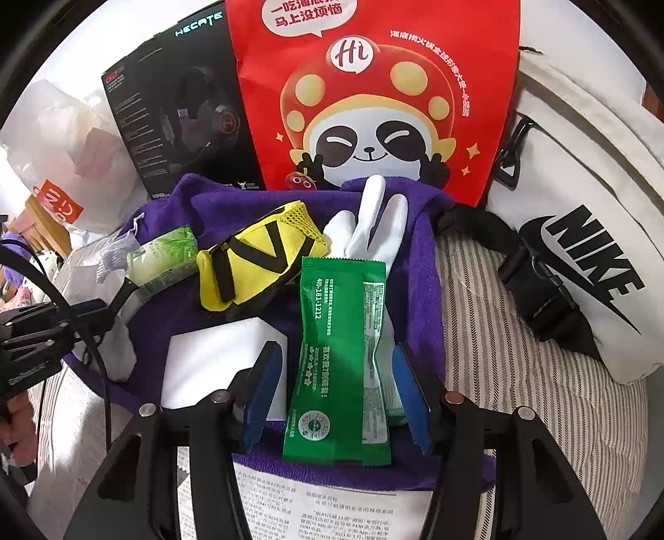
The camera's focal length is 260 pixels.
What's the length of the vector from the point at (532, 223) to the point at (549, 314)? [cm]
7.7cm.
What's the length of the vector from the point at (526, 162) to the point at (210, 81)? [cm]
29.3cm.
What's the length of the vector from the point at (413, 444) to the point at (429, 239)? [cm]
13.4cm.
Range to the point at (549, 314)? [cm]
14.6cm.
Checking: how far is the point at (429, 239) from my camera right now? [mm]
174mm.
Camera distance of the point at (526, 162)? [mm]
150mm.
